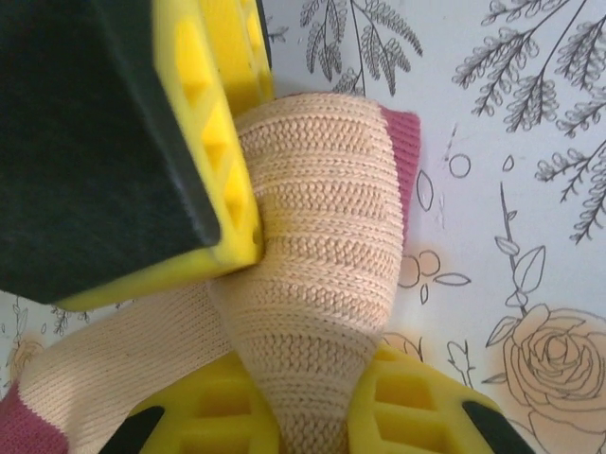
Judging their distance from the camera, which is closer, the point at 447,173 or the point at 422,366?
the point at 422,366

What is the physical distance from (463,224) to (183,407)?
0.079 m

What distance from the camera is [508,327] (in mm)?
91

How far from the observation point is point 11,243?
0.165ft

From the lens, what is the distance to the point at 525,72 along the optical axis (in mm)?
97

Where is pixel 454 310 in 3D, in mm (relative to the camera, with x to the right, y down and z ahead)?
(39, 22, 96)

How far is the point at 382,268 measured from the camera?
7.7 centimetres

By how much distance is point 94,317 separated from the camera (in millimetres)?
148

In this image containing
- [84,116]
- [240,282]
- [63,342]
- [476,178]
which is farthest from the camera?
[63,342]

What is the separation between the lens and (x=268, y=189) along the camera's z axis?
0.247 feet

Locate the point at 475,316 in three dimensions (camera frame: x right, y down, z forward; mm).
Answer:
(43, 23, 94)

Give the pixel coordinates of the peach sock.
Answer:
(327, 218)

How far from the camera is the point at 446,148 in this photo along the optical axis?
102mm

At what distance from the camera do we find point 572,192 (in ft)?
0.292

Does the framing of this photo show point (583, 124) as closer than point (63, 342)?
Yes

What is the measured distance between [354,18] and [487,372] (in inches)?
4.40

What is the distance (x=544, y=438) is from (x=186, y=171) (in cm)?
9.8

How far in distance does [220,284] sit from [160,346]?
5.4 cm
